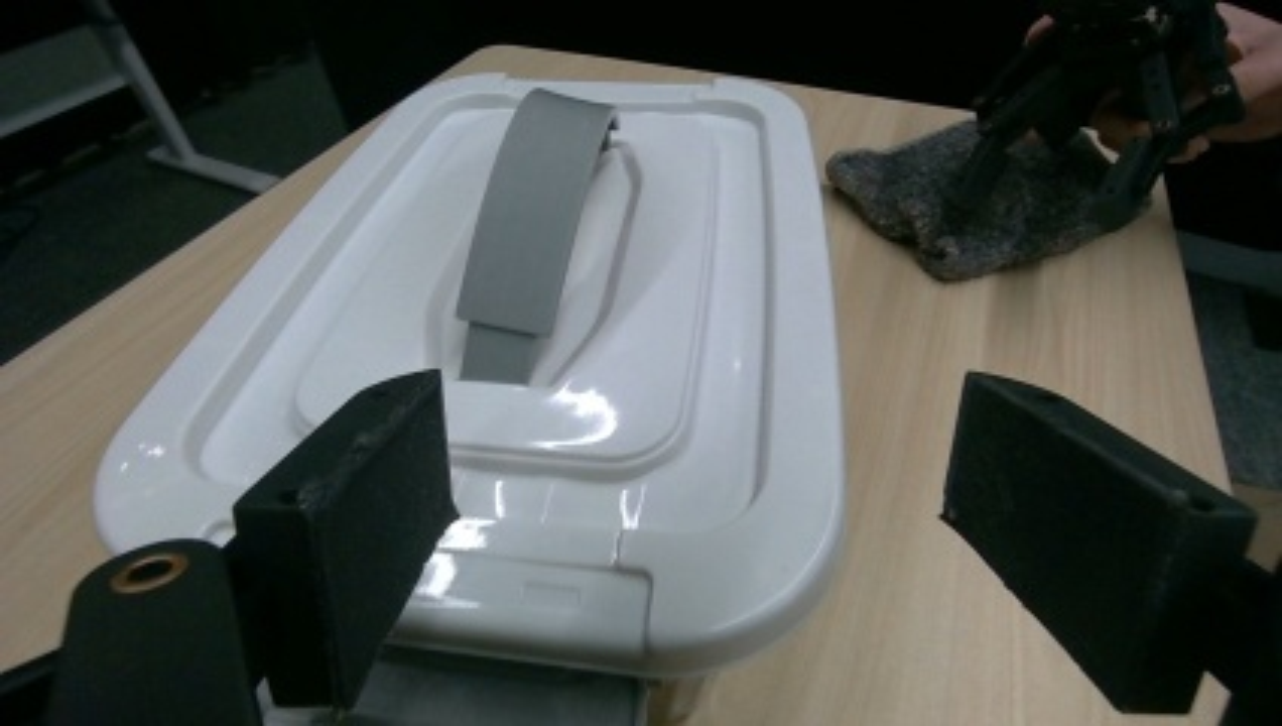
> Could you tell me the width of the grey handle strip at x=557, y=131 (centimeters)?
2.5 cm
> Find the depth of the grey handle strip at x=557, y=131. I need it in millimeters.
181 mm
